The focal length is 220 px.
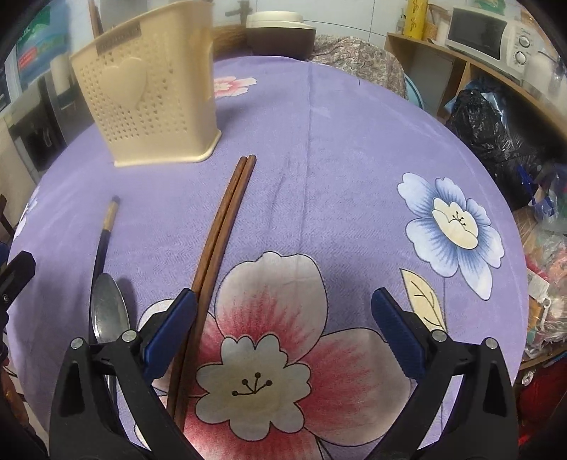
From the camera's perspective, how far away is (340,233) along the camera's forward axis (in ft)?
0.495

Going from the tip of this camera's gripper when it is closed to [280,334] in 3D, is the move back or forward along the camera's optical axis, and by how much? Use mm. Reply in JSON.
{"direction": "back", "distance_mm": 19}

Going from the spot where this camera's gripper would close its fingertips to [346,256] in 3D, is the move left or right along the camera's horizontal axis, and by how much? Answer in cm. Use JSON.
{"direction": "right", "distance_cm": 4.0}

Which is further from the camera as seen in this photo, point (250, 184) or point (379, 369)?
point (250, 184)

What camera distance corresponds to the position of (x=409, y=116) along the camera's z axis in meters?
0.289

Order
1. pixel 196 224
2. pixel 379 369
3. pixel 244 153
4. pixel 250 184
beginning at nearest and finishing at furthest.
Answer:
pixel 379 369 → pixel 196 224 → pixel 250 184 → pixel 244 153

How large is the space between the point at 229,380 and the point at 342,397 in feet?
0.200

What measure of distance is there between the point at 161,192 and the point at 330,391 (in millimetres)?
196

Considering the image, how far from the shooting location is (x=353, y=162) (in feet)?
0.655

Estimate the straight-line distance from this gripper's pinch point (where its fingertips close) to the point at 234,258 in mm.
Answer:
38

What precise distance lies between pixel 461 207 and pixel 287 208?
0.185 metres

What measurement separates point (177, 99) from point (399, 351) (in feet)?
0.722

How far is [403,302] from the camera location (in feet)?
0.393

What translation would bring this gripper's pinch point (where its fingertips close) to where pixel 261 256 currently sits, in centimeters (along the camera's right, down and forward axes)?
(-1.5, -1.9, 0.9)

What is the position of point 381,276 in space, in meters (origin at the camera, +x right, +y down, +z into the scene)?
(0.064, 0.031, 0.132)

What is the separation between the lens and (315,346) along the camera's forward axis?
0.106 meters

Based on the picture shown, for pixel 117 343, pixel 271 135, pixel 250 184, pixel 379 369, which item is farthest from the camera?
pixel 271 135

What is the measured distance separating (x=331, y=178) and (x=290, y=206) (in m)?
0.050

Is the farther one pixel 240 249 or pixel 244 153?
pixel 244 153

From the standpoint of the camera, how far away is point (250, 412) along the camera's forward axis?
8.2 cm

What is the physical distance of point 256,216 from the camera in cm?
15.7

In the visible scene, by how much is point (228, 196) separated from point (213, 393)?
0.136m

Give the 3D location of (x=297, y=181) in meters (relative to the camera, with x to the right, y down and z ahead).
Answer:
(0.011, -0.040, 0.180)

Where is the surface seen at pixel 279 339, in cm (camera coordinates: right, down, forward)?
(-0.2, 6.1, 10.8)

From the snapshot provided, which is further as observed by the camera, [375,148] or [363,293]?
[375,148]

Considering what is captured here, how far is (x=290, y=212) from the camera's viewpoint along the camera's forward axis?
0.161m

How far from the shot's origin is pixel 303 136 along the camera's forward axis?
0.224m
